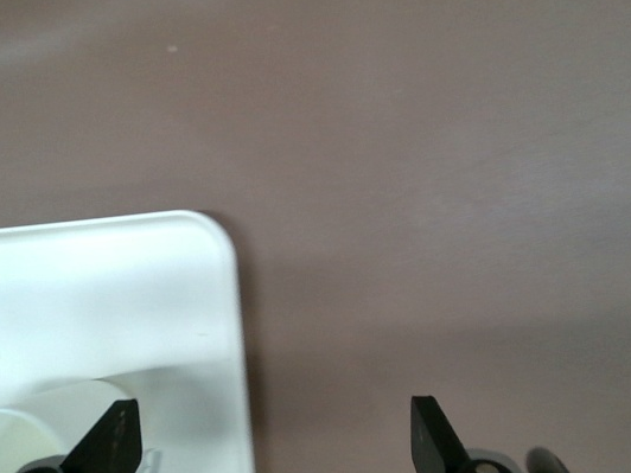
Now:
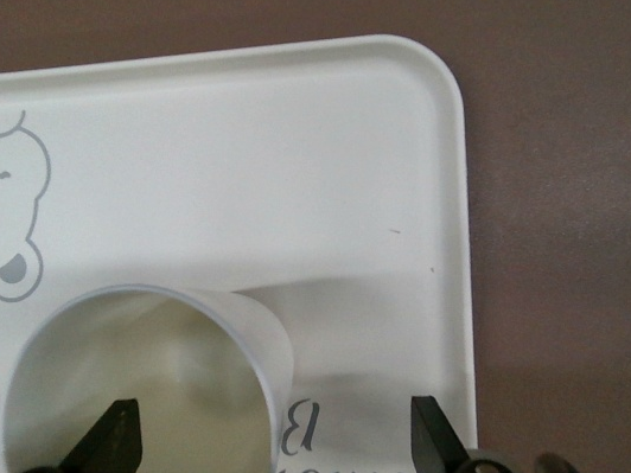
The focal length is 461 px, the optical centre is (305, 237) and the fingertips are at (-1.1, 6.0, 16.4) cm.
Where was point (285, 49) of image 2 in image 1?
[120, 219]
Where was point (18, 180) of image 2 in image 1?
out of view
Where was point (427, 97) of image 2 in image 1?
[214, 246]
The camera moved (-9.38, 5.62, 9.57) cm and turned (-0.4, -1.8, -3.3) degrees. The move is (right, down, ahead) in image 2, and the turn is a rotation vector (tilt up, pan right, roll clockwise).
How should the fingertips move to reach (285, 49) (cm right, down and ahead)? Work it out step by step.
In image 1: (120, 219)
Lens distortion: small
Without the rotation = (120, 219) rotated by (0.4, 1.8, 3.3) degrees = (138, 206)
Disparity in y = 206 - 49 = 157 px
Pixels from centre = 206 - 237 = -31 px
Depth = (focal length * move down - pixels from centre * move ahead) / disparity = (461 * 5.62 - (-31) * 9.57) / 157 = (2590.82 - (-296.67)) / 157 = 2887.49 / 157 = 18.4 cm
Right of the camera = (x - centre x) * depth / focal length = (285 - 305) * 18.4 / 461 = -0.8 cm
Down from the camera = (y - centre y) * depth / focal length = (49 - 237) * 18.4 / 461 = -7.5 cm
From the fingertips = (right, down, depth) - fingertips = (-0.8, -7.5, 18.4) - (-1.1, 6.0, 16.4) = (0.3, -13.5, 2.0) cm
Between the fingers? no
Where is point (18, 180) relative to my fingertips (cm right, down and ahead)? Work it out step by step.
In image 1: out of view, so can't triangulate
Depth by eye ~ 21.5 cm
Right of the camera ~ -13.6 cm
Down from the camera ~ -2.7 cm
From the fingertips = (right, down, depth) - fingertips = (-13.6, -2.7, 21.5) - (-1.1, 6.0, 16.4) = (-12.5, -8.7, 5.1) cm
Between the fingers? no
